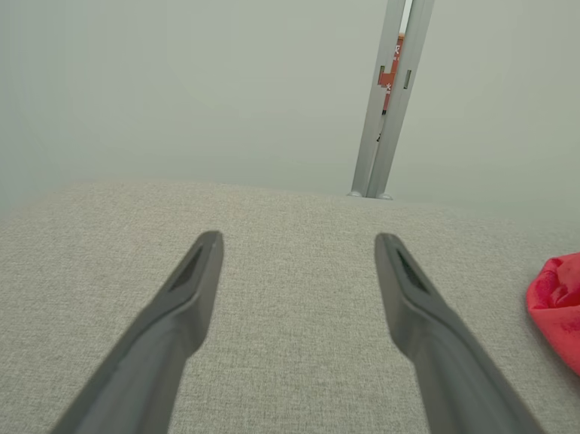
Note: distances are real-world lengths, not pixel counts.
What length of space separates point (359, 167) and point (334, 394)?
62.4cm

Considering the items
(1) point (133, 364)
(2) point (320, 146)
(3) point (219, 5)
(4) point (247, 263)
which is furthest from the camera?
(2) point (320, 146)

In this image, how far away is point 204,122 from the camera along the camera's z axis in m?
0.738

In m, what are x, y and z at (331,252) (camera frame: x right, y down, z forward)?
(0.039, 0.033, 0.345)

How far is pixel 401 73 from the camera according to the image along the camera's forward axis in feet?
2.307

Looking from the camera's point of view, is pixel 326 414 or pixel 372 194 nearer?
pixel 326 414

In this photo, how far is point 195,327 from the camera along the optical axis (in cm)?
8.2

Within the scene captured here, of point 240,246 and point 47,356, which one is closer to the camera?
point 47,356

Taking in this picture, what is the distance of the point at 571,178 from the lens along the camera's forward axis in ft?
2.639

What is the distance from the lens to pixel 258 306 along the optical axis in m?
0.274

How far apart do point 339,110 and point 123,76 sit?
1.378 feet

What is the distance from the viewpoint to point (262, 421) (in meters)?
0.202

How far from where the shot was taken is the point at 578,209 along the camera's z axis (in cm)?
84.3

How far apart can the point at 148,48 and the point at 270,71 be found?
227mm

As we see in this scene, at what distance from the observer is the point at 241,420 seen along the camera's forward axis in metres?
0.201

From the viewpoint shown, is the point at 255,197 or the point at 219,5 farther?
the point at 219,5

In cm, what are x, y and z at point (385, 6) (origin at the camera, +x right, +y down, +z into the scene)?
(16.8, -37.3, 64.8)

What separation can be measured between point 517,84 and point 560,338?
0.629 m

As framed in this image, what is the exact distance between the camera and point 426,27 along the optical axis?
66.4 cm

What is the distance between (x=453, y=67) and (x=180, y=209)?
591 mm

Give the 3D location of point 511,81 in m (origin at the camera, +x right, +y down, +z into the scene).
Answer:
(0.429, -0.263, 0.707)

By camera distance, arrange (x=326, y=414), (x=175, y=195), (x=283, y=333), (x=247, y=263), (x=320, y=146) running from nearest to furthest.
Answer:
(x=326, y=414) < (x=283, y=333) < (x=247, y=263) < (x=175, y=195) < (x=320, y=146)

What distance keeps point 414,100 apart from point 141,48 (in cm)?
52.6
